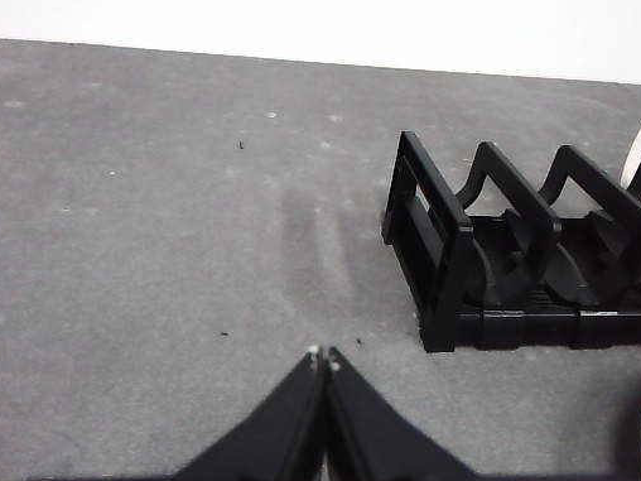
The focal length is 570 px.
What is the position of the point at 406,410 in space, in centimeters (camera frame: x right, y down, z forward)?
(4.1, 8.1, 27.2)

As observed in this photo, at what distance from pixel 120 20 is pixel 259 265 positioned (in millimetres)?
492

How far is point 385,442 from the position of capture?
0.09 metres

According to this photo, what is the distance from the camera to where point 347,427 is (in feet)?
0.30

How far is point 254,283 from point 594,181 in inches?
8.30

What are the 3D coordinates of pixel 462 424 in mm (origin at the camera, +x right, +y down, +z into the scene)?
(67, 87, 268)

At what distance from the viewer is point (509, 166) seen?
0.34 m

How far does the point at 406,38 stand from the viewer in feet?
2.43

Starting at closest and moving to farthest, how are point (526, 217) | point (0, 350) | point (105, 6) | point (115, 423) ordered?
point (115, 423), point (0, 350), point (526, 217), point (105, 6)

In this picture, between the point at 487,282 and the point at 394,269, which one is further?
the point at 394,269

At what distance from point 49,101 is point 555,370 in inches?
19.34

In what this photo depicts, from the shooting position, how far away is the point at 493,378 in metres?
0.29

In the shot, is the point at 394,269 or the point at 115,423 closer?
the point at 115,423

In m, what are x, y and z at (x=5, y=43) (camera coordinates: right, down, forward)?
(-0.369, -0.231, 0.681)

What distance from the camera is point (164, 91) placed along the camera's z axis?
598 mm

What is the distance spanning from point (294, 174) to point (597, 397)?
27.3 cm

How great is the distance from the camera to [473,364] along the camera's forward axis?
0.30 m

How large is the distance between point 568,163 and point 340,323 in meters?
0.18

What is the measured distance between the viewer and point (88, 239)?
1.188ft

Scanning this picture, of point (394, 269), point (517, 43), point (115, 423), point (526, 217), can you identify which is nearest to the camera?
point (115, 423)

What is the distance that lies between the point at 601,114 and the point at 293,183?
0.42m

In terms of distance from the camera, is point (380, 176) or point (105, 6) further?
point (105, 6)

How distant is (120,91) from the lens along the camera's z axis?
585 mm
